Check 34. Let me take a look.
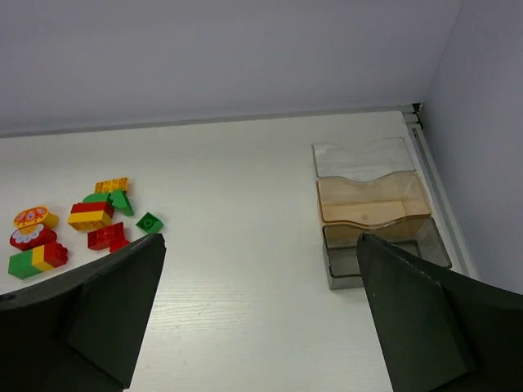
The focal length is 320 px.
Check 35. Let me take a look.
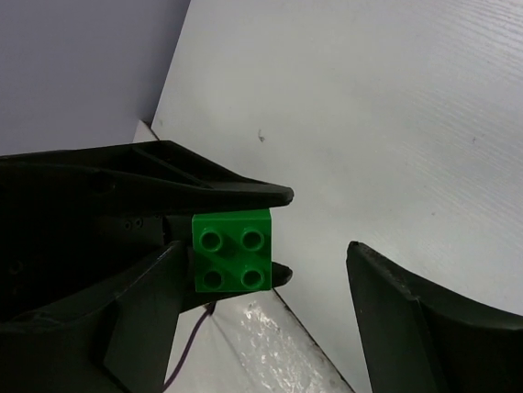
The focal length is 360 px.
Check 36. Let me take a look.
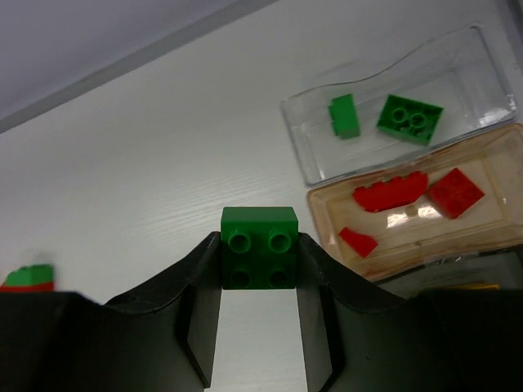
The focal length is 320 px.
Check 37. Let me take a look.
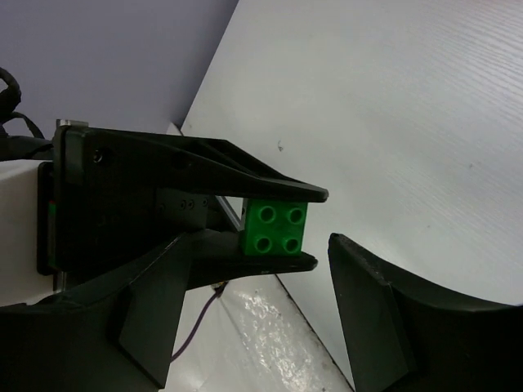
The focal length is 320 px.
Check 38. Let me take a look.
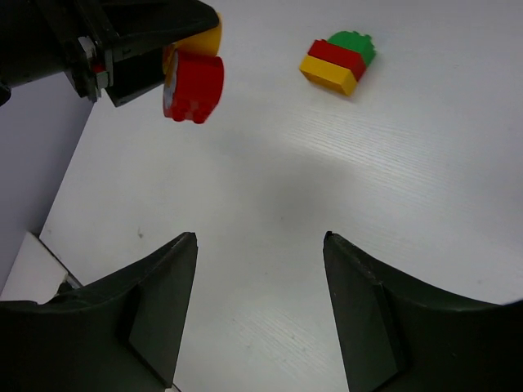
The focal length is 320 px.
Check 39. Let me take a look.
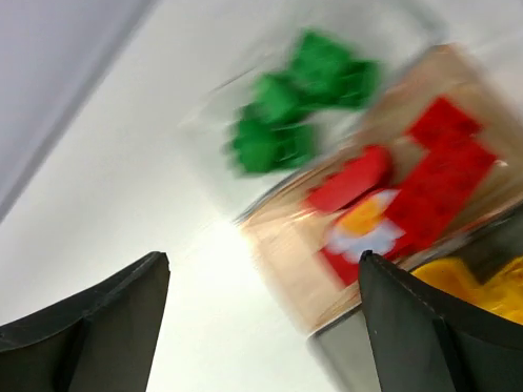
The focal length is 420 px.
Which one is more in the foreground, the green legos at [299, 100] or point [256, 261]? green legos at [299, 100]
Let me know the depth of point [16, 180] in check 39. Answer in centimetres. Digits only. 54.0
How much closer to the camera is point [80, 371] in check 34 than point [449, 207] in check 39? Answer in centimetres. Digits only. 13.5
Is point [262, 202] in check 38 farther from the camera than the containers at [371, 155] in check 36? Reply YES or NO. YES.
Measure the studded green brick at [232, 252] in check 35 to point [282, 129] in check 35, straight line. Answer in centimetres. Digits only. 31.1
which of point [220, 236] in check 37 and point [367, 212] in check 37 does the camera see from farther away point [367, 212] in check 37
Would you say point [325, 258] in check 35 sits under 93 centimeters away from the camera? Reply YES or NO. YES.
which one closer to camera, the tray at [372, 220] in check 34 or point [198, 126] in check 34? tray at [372, 220] in check 34
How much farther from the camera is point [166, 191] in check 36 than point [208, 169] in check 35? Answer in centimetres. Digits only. 19.7
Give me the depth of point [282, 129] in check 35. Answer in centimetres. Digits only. 43.9
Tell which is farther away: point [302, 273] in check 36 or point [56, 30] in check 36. point [56, 30] in check 36
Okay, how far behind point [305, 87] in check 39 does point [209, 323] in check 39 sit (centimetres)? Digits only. 11.3
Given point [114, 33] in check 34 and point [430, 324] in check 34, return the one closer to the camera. point [430, 324] in check 34
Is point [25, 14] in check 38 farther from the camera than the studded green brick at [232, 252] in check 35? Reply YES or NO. YES.
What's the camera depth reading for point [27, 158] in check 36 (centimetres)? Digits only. 45.8
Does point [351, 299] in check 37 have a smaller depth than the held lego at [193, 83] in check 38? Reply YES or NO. YES.
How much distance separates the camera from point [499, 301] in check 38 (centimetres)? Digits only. 27.0
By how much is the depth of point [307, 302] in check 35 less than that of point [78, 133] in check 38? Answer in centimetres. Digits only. 29.0
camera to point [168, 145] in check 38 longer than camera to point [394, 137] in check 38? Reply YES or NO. YES.
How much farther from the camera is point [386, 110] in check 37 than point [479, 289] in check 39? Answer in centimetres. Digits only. 12.5
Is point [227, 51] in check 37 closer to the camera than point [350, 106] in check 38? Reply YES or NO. NO.
